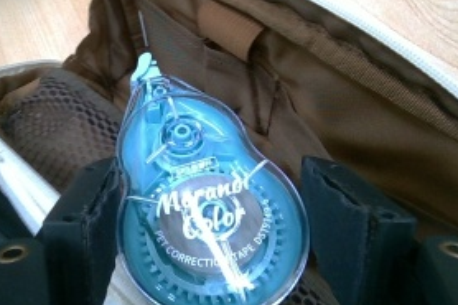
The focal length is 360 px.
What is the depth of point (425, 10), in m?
0.206
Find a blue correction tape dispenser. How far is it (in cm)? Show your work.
Location: (210, 213)
Opposite edges: (121, 254), (252, 146)
Apparent size = sqrt((252 - 121)^2 + (254 - 146)^2) = 170 px
True size: about 4.1 cm
Depth = focal length * true size / apparent size = 360 * 4.1 / 170 = 8.7 cm
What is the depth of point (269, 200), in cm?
8.5
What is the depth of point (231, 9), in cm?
12.6
